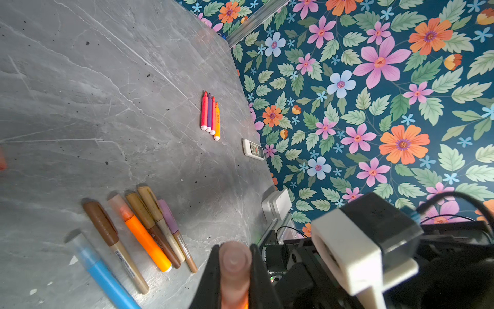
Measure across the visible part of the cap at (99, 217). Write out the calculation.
True size ~ 5.8 cm
Edges: (89, 202), (115, 242)
Size in pixels = sqrt((115 - 89)**2 + (242 - 202)**2) = 48 px
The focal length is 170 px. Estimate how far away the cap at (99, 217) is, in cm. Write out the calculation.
Distance from the camera = focal length * true size / size in pixels = 170 * 5.8 / 48 = 20.5 cm
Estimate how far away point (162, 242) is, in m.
0.27
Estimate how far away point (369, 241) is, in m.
0.09
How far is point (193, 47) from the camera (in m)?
0.52
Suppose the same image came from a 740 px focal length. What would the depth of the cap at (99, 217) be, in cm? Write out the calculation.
Distance from the camera = focal length * true size / size in pixels = 740 * 5.8 / 48 = 89.4 cm
